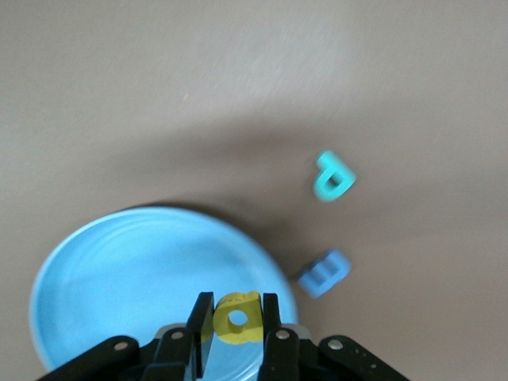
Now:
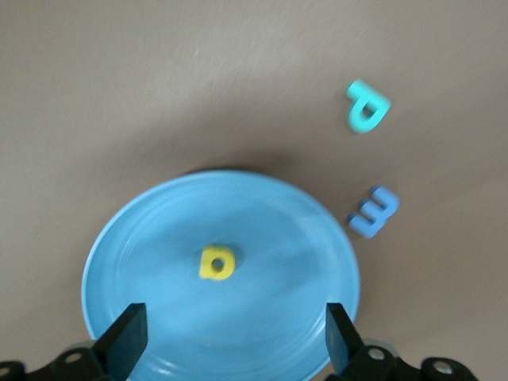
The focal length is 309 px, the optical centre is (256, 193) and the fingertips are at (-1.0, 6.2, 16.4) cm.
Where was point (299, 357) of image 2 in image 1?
out of view
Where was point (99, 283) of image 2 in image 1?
[53, 302]
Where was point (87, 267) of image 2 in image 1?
[42, 275]
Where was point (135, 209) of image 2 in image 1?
[100, 227]
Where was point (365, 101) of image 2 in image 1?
[332, 172]
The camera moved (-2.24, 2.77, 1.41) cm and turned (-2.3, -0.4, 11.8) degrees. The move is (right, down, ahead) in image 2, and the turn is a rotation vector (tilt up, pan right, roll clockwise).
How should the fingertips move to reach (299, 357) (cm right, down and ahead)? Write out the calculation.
In image 1: out of view, so can't triangulate
Estimated depth ≈ 25.1 cm
Right of the camera = (x − centre x) × depth / focal length = (299 − 256) × 25.1 / 309 = 3.5 cm
Down from the camera = (y − centre y) × depth / focal length = (357 − 193) × 25.1 / 309 = 13.3 cm
From the fingertips = (right, down, depth) − fingertips = (3.5, 13.3, 25.1) − (-1.0, 6.2, 16.4) = (4.5, 7.1, 8.7) cm
Would closing now pinch that exact spot? no
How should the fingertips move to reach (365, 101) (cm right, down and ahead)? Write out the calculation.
In image 1: (332, 172)
Lens distortion: small
With the camera's turn undone = (332, 172) rotated by (2.3, 0.4, -11.8) degrees = (327, 144)
Shift in y = 144 − 101 = 43 px
Pixels from centre = 144 − 193 = -49 px
Depth = (focal length × move down − pixels from centre × move ahead) / shift = (309 × 2.77 − (-49) × 1.41) / 43 = (855.93 − (-69.09)) / 43 = 925.02 / 43 = 21.5 cm
Right of the camera ≈ 7.7 cm
Down from the camera ≈ -6.5 cm
From the fingertips = (right, down, depth) − fingertips = (7.7, -6.5, 21.5) − (-1.0, 6.2, 16.4) = (8.7, -12.7, 5.1) cm
Would closing now pinch that exact spot? no
